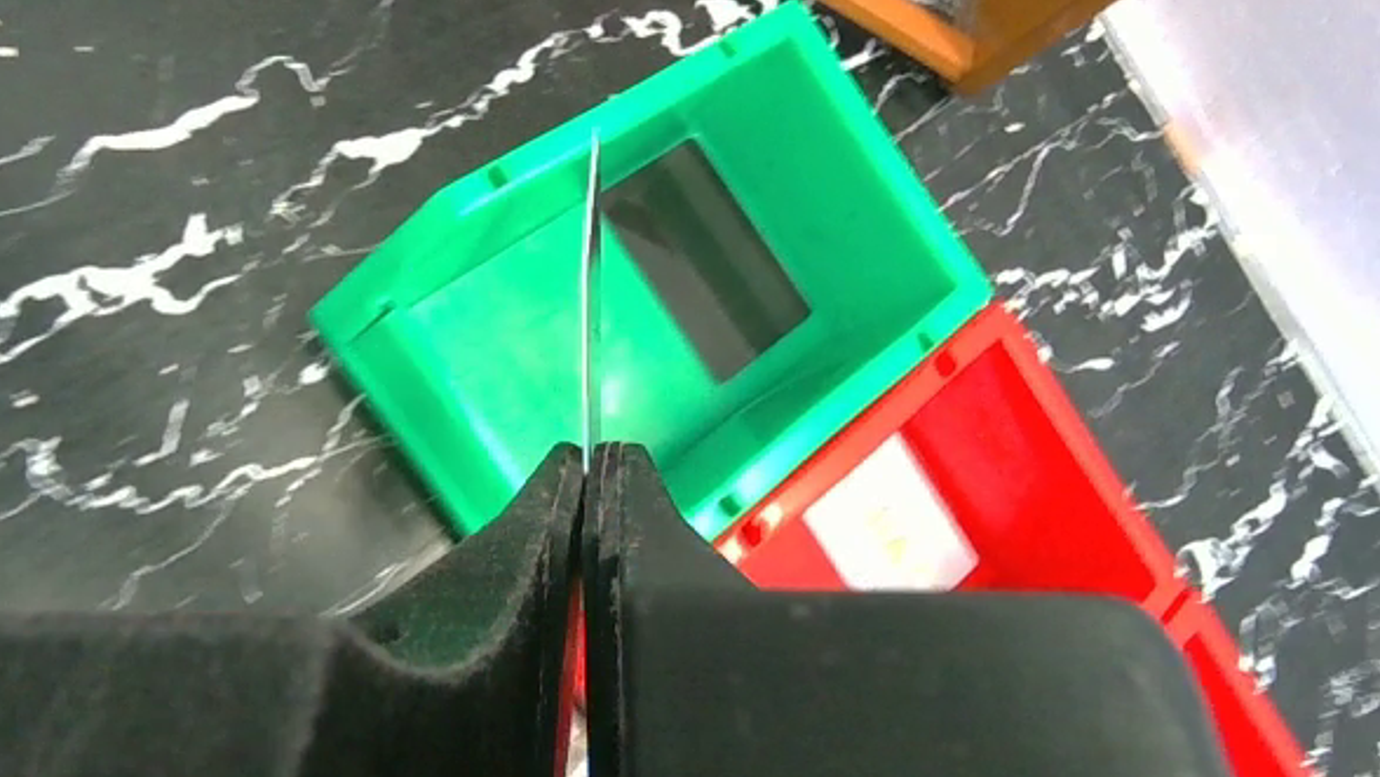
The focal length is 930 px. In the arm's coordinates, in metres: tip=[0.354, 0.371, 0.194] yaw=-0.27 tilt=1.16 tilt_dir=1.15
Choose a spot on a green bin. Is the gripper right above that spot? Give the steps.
Green bin: pixel (475, 325)
Spot straight below the gripper: (437, 532)
Gap right in the picture: about 0.009 m
Gap up in the picture: about 0.071 m
Picture right, in the arm's axes = (cos(yaw), sin(yaw)) = (cos(-0.27), sin(-0.27)) = (0.964, -0.267)
Picture up, in the arm's axes = (-sin(yaw), cos(yaw)) = (0.267, 0.964)
Move = gap right * picture right + gap up * picture up = 0.009 * (0.964, -0.267) + 0.071 * (0.267, 0.964) = (0.028, 0.066) m
Target = tip + move = (0.354, 0.371) + (0.028, 0.066) = (0.382, 0.437) m
Distance to move = sqrt(0.028^2 + 0.066^2) = 0.072 m
Lined up (within 0.02 m)? 0.072 >= 0.02, so no
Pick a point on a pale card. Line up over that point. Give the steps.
Pale card: pixel (897, 524)
Spot straight below the gripper: (437, 532)
Gap right in the picture: about 0.178 m
Gap up in the picture: about 0.006 m
Picture right, in the arm's axes = (cos(yaw), sin(yaw)) = (cos(-0.27), sin(-0.27)) = (0.964, -0.267)
Picture up, in the arm's axes = (-sin(yaw), cos(yaw)) = (0.267, 0.964)
Move = gap right * picture right + gap up * picture up = 0.178 * (0.964, -0.267) + 0.006 * (0.267, 0.964) = (0.173, -0.042) m
Target = tip + move = (0.354, 0.371) + (0.173, -0.042) = (0.527, 0.329) m
Distance to move = sqrt(0.173^2 + (-0.042)^2) = 0.178 m
Lined up before the move (within 0.02 m)? 0.178 >= 0.02, so no
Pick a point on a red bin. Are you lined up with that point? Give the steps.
Red bin: pixel (1061, 465)
Spot straight below the gripper: (437, 532)
Gap right in the picture: about 0.199 m
Gap up in the picture: about 0.021 m
Picture right, in the arm's axes = (cos(yaw), sin(yaw)) = (cos(-0.27), sin(-0.27)) = (0.964, -0.267)
Picture up, in the arm's axes = (-sin(yaw), cos(yaw)) = (0.267, 0.964)
Move = gap right * picture right + gap up * picture up = 0.199 * (0.964, -0.267) + 0.021 * (0.267, 0.964) = (0.197, -0.033) m
Target = tip + move = (0.354, 0.371) + (0.197, -0.033) = (0.551, 0.338) m
Distance to move = sqrt(0.197^2 + (-0.033)^2) = 0.200 m
Lined up (within 0.02 m)? 0.200 >= 0.02, so no
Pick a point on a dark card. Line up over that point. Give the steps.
Dark card: pixel (698, 254)
Spot straight below the gripper: (437, 532)
Gap right in the picture: about 0.093 m
Gap up in the picture: about 0.107 m
Picture right, in the arm's axes = (cos(yaw), sin(yaw)) = (cos(-0.27), sin(-0.27)) = (0.964, -0.267)
Picture up, in the arm's axes = (-sin(yaw), cos(yaw)) = (0.267, 0.964)
Move = gap right * picture right + gap up * picture up = 0.093 * (0.964, -0.267) + 0.107 * (0.267, 0.964) = (0.118, 0.078) m
Target = tip + move = (0.354, 0.371) + (0.118, 0.078) = (0.472, 0.449) m
Distance to move = sqrt(0.118^2 + 0.078^2) = 0.141 m
Lined up before the move (within 0.02 m)? 0.141 >= 0.02, so no
